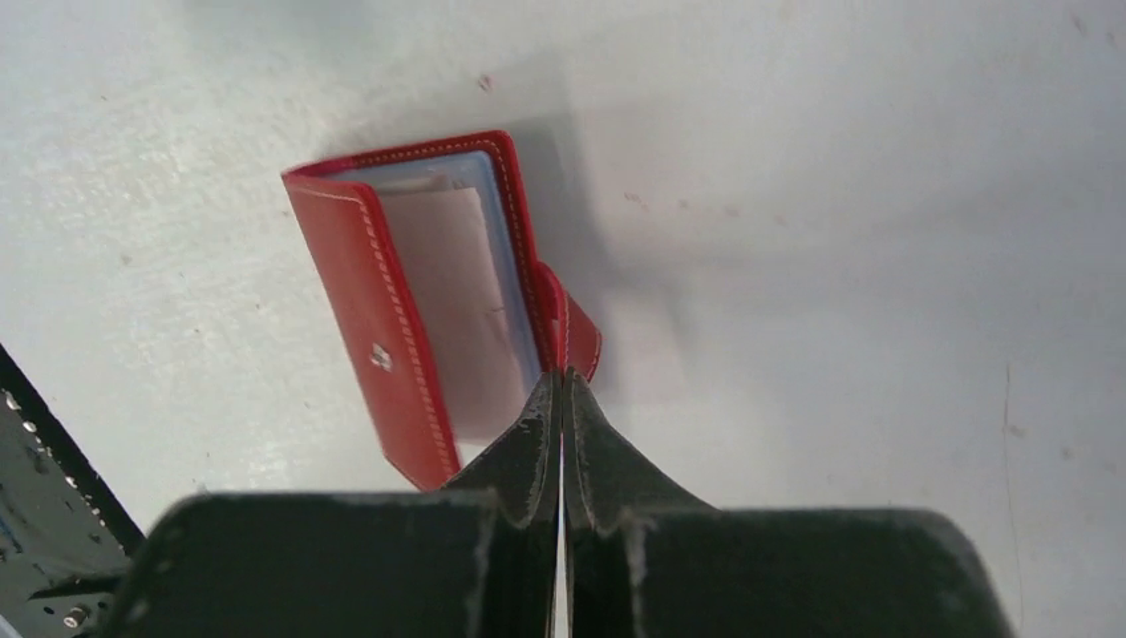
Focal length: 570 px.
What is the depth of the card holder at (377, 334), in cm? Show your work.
True size ≈ 6.6 cm
Edges: (341, 337), (543, 261)
Apparent size = √((543 − 341)² + (337 − 261)²) = 216 px
Depth = focal length × true size / apparent size = 570 × 6.6 / 216 = 17.4 cm
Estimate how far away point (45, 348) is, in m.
0.248
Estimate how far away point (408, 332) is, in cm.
14.7
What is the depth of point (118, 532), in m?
0.296
